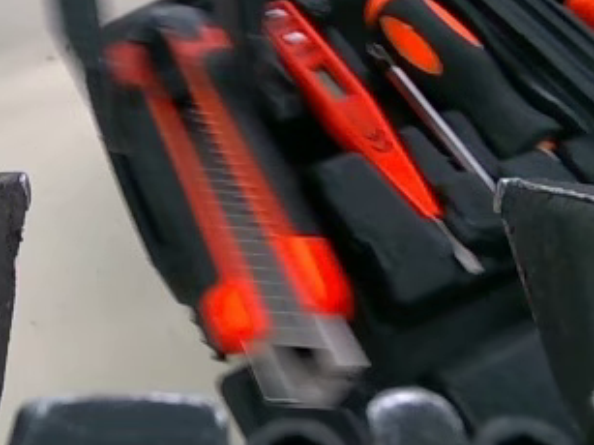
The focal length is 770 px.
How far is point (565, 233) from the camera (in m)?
0.09
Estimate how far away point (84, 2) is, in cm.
21.8
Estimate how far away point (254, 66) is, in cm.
23.1
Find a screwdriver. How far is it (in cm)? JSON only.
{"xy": [440, 53], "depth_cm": 25.0}
